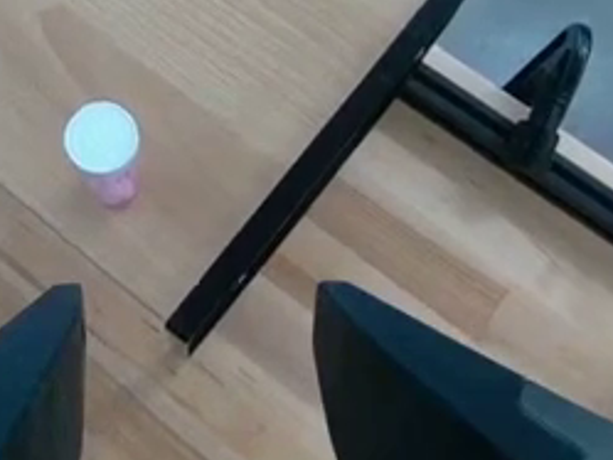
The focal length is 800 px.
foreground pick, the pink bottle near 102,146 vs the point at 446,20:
The pink bottle near 102,146
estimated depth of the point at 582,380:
50 centimetres
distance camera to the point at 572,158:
51 centimetres
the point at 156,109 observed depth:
34 centimetres
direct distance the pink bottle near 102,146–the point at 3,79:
9 centimetres
